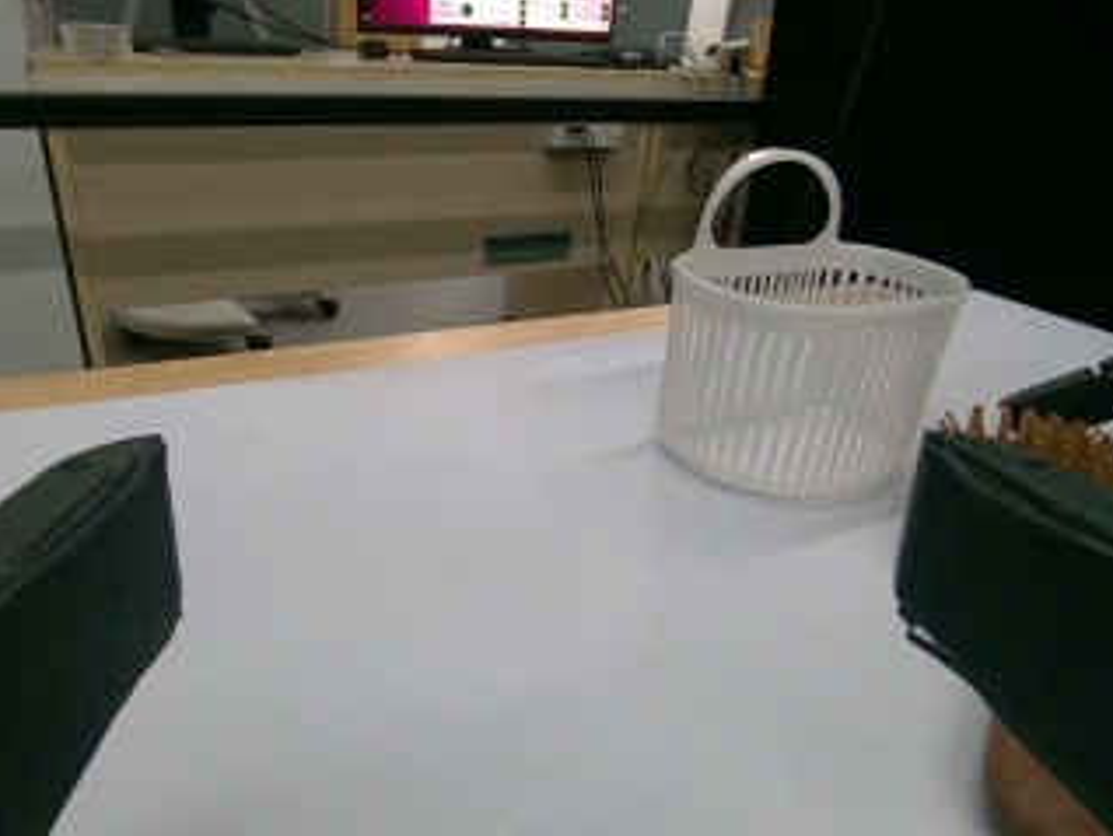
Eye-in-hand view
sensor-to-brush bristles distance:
34cm.
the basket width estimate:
12cm.
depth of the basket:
31cm.
